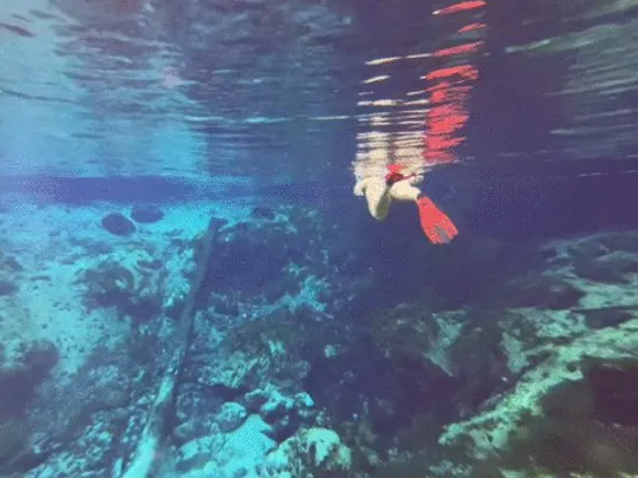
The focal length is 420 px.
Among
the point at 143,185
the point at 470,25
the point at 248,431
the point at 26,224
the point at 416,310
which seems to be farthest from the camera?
the point at 143,185

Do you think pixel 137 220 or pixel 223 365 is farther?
pixel 137 220

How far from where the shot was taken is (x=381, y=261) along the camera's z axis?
19599 mm

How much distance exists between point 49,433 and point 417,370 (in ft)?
33.0

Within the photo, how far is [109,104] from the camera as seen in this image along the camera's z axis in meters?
17.1

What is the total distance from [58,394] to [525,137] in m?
19.7

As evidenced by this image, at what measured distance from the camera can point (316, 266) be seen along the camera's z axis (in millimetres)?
20705

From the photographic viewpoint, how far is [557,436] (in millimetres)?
7441

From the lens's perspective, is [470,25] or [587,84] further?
[587,84]

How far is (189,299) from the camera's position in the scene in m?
15.3

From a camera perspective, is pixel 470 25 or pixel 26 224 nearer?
pixel 470 25

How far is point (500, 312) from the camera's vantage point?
12.3 metres

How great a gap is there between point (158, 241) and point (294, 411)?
14299 millimetres

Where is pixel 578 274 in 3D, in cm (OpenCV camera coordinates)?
(808, 111, 1413)

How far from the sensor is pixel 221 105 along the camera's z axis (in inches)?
633

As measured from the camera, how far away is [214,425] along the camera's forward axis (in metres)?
11.4

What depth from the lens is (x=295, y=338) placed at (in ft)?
46.4

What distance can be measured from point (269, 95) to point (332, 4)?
6338 millimetres

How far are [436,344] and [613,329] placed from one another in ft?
12.4

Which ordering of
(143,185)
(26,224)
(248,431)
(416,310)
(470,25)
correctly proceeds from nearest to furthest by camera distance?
(470,25) → (248,431) → (416,310) → (26,224) → (143,185)

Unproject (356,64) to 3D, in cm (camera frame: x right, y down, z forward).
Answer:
(95, -463, 1130)

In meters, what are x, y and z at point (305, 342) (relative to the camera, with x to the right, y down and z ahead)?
(-0.49, 3.46, 14.07)

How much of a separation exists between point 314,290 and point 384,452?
10294 millimetres
